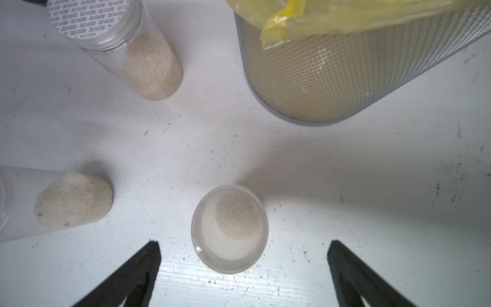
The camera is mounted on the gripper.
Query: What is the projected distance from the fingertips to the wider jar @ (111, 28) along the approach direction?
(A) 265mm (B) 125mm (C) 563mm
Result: (B) 125mm
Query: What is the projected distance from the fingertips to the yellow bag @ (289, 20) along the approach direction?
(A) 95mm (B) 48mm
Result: (B) 48mm
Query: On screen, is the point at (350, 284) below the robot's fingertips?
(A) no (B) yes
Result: (B) yes
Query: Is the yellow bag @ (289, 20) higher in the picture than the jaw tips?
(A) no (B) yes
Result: (B) yes
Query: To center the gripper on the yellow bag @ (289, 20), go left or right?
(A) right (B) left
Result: (A) right
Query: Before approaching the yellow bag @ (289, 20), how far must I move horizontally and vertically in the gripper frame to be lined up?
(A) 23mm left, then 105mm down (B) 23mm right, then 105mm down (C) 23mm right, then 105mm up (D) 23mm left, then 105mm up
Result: (C) 23mm right, then 105mm up
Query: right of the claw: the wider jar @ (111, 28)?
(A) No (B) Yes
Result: (A) No
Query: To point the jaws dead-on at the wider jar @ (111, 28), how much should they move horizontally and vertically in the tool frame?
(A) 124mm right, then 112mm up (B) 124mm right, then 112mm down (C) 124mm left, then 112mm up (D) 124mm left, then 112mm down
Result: (C) 124mm left, then 112mm up
